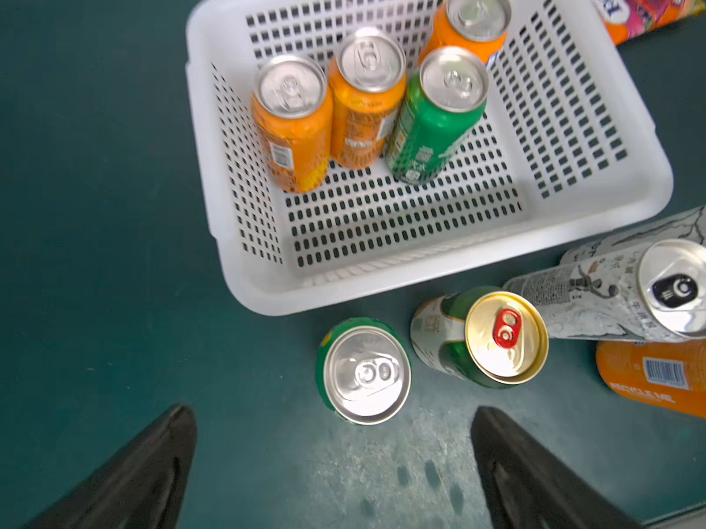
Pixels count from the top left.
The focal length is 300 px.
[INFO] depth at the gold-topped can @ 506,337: 7.8 in
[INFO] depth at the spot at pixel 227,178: 8.6 in
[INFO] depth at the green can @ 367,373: 7.4 in
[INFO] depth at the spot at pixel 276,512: 10.5 in
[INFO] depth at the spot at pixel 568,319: 9.1 in
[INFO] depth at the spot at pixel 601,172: 10.9 in
